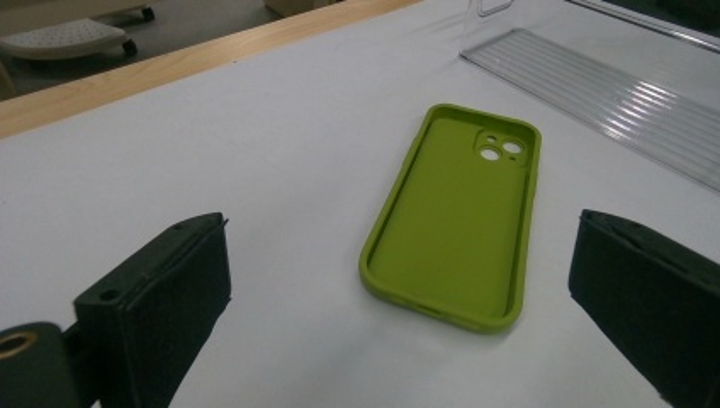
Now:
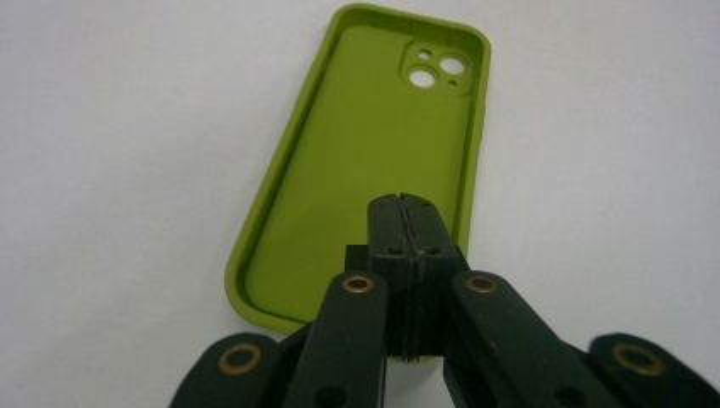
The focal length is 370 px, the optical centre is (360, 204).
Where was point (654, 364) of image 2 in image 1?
on the gripper
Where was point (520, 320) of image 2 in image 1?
on the gripper
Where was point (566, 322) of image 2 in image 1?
out of view
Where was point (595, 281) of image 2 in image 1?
out of view
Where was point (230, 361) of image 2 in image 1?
on the gripper
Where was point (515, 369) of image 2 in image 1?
on the gripper
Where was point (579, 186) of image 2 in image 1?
out of view
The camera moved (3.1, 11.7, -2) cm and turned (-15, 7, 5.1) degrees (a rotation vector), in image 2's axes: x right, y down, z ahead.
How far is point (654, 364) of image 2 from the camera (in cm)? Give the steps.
Match in image 1: it moves with the camera, so can't triangulate
Depth by eye ~ 5.3 cm
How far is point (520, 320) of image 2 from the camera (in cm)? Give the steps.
Match in image 1: it moves with the camera, so can't triangulate
Depth by eye ~ 6.0 cm
